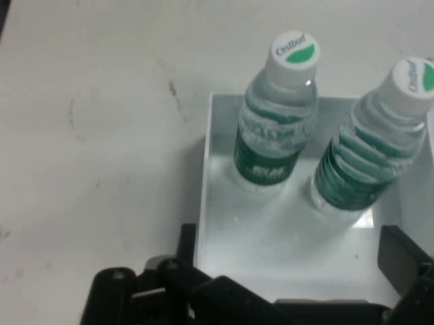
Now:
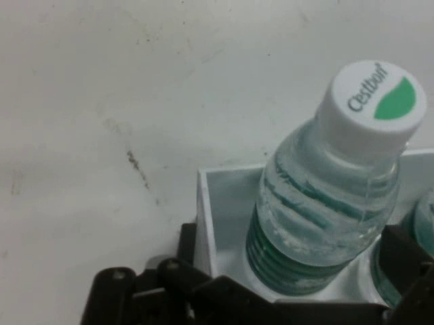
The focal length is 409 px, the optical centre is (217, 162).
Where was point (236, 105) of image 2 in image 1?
[254, 56]
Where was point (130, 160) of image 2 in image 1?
[170, 89]
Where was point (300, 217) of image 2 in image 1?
[256, 120]
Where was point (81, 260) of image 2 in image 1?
[129, 149]
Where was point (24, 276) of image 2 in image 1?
[92, 154]
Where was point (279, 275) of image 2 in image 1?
[248, 164]
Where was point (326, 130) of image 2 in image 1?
[268, 65]
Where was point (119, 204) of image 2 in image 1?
[158, 117]
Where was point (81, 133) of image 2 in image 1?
[138, 65]
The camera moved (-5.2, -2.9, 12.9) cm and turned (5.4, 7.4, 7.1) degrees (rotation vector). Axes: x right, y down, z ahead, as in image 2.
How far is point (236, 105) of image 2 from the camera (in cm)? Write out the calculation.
Match in image 1: (254, 56)
Lens distortion: small
Corrected for the turn = (254, 56) rotated by (-5.4, -7.4, -7.1) degrees = (190, 96)
Parallax in x = 190 − 236 = -46 px
Pixels from centre = 190 − 217 = -27 px
Depth = (focal length × move right − pixels from centre × move ahead) / parallax = (409 × (-5.2) − (-27) × 12.9) / (-46) = (-2126.8 − (-348.3)) / (-46) = -1778.5 / (-46) = 38.7 cm
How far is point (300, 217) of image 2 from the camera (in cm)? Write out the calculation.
Match in image 1: (256, 120)
Lens distortion: small
Corrected for the turn = (256, 120) rotated by (-5.4, -7.4, -7.1) degrees = (200, 158)
Parallax in x = 200 − 300 = -100 px
Pixels from centre = 200 − 217 = -17 px
Depth = (focal length × move right − pixels from centre × move ahead) / parallax = (409 × (-5.2) − (-17) × 12.9) / (-100) = (-2126.8 − (-219.3)) / (-100) = -1907.5 / (-100) = 19.1 cm
